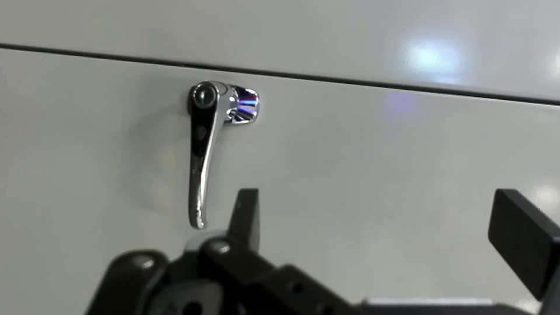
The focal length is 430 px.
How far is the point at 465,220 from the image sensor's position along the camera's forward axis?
0.986 feet

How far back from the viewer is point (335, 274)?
1.039 ft

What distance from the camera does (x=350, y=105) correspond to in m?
0.322

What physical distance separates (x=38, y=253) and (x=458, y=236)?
328mm

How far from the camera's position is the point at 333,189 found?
0.321m

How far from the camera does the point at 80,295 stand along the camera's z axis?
1.148ft

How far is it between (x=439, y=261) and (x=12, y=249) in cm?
33.9

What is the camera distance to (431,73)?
31.2 cm

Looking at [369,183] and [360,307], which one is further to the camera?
[369,183]

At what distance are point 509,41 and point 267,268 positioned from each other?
28.4 cm

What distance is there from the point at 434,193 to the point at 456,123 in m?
0.053

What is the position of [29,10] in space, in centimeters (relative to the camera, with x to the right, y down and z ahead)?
(-21.8, -12.8, 38.1)

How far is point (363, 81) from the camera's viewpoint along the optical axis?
0.324m

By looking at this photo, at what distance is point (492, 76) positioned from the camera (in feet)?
0.996

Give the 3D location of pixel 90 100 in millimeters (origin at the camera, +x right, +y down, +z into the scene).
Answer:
(-156, -47, 359)

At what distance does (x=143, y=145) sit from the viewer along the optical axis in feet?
1.145

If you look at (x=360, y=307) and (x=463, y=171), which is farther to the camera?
(x=463, y=171)

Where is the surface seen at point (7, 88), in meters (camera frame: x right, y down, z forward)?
(-0.231, -0.059, 0.372)

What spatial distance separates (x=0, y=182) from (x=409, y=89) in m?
0.341

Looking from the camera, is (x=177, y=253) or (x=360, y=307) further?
(x=177, y=253)

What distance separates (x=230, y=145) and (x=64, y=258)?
0.164 meters
